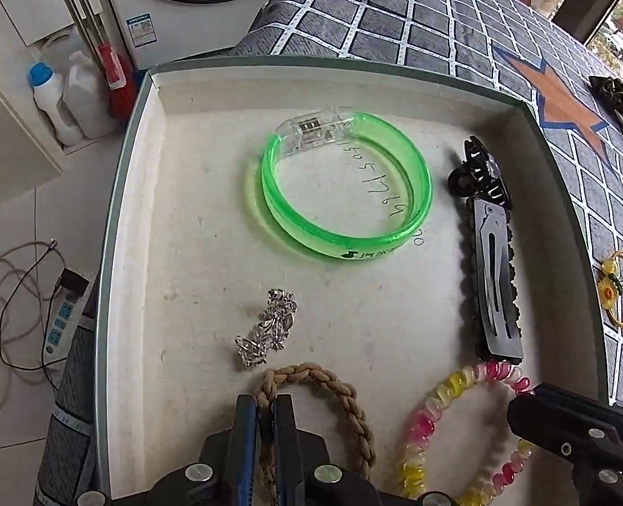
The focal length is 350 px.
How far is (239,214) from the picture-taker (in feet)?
0.496

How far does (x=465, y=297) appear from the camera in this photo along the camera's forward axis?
0.148 m

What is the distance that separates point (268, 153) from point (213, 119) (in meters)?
0.051

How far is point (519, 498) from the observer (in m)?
0.117

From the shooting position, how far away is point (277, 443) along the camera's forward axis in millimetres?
86

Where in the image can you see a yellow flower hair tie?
[619, 292]

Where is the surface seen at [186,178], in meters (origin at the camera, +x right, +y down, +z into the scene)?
(-0.058, -0.038, 0.157)

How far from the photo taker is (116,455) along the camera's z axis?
0.088m

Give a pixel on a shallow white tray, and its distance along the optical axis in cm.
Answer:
[172, 202], 15.1 cm

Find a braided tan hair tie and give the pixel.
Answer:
[341,399]

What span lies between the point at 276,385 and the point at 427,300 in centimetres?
7.4

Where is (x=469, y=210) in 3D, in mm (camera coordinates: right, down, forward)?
(81, -24, 165)

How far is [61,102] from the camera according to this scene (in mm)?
681

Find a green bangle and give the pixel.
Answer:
(346, 191)

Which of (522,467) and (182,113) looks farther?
(182,113)

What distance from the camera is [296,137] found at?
15.6cm

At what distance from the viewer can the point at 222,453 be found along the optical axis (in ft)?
0.265

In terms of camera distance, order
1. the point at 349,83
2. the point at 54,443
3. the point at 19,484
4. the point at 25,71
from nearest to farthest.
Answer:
the point at 54,443
the point at 349,83
the point at 19,484
the point at 25,71

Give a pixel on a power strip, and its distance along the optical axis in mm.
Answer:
[65,314], 617 mm

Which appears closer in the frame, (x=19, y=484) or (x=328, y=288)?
(x=328, y=288)

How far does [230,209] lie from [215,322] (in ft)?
0.168

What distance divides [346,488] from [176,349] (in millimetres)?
89

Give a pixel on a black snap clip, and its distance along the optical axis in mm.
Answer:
(493,281), 146 mm
